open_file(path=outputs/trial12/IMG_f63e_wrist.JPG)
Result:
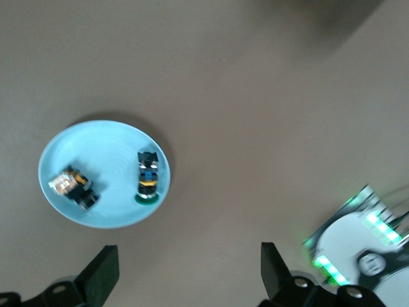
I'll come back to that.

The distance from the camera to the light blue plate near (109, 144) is 36.8 centimetres.
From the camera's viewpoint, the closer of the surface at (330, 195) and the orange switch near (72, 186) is the orange switch near (72, 186).
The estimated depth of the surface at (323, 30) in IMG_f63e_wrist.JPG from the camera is 37.4 centimetres.
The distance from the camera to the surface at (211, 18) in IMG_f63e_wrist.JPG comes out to 33.1 centimetres.
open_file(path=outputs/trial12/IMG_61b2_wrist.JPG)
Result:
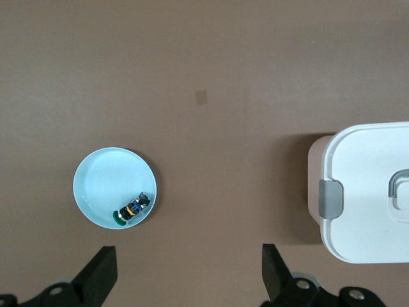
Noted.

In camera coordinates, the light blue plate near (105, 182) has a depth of 55.8 centimetres.
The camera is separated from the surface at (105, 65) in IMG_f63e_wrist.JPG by 32.5 centimetres.
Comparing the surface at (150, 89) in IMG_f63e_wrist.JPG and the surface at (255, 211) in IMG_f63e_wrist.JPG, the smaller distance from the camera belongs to the surface at (150, 89) in IMG_f63e_wrist.JPG.
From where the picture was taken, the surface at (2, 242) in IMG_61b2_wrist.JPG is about 57.9 centimetres away.
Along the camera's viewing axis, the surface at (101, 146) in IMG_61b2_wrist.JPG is 55.1 centimetres out.
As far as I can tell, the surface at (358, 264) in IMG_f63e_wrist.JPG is 48.9 centimetres from the camera.
